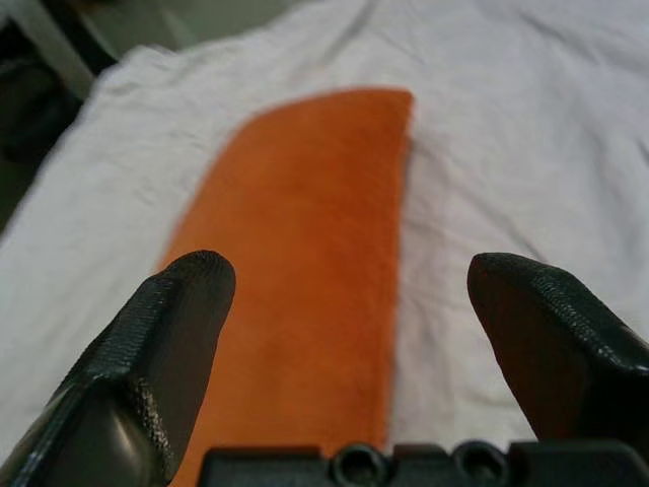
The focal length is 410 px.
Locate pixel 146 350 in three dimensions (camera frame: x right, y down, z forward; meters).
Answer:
(-0.027, 0.016, 0.063)

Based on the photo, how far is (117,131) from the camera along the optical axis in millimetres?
859

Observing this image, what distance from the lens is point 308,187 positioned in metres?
0.34

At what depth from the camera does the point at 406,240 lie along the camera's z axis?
403mm

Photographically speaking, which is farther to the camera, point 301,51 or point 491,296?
point 301,51

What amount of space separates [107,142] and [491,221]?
772 mm

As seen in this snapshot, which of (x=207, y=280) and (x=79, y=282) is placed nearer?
(x=207, y=280)

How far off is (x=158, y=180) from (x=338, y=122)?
36.6 cm

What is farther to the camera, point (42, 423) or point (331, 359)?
point (331, 359)

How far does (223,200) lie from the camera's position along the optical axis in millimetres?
366

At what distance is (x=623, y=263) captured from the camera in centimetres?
30.8

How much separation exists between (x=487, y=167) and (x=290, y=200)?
0.23 meters

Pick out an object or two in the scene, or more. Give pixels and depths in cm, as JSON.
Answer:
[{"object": "towel", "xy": [305, 203], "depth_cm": 32.6}]

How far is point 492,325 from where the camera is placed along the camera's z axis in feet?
0.31

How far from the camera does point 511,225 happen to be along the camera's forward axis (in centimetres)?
37.2

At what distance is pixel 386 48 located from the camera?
717 millimetres

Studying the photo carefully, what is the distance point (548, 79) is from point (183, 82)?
0.73 meters

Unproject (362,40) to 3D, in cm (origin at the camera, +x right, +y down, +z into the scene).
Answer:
(7.4, -38.2, 76.9)
